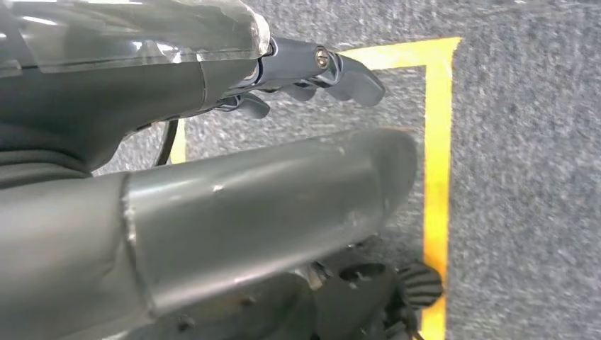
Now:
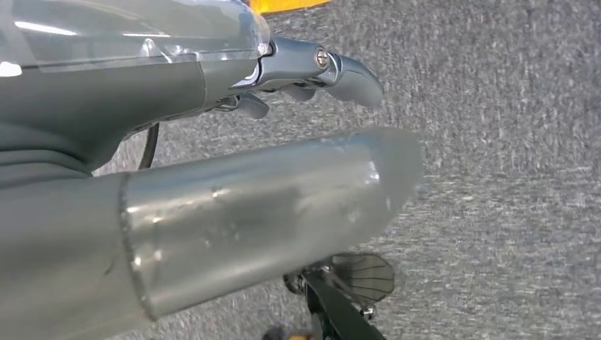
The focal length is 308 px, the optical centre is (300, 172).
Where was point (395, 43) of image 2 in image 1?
out of view
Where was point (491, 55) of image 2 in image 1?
out of view
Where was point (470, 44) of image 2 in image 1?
out of view
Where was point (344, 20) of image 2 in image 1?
out of view
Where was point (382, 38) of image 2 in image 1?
out of view
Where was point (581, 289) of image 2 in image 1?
out of view
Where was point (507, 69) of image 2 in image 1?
out of view
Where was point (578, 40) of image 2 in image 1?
out of view
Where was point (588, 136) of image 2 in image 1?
out of view
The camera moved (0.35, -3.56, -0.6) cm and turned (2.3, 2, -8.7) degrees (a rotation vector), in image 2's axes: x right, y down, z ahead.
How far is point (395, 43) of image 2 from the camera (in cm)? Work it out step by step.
Same point in image 1: out of view, so can't triangulate
Estimated depth ~ 23.7 cm
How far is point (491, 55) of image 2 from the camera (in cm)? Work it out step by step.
Same point in image 1: out of view, so can't triangulate
Estimated depth ~ 22.0 cm
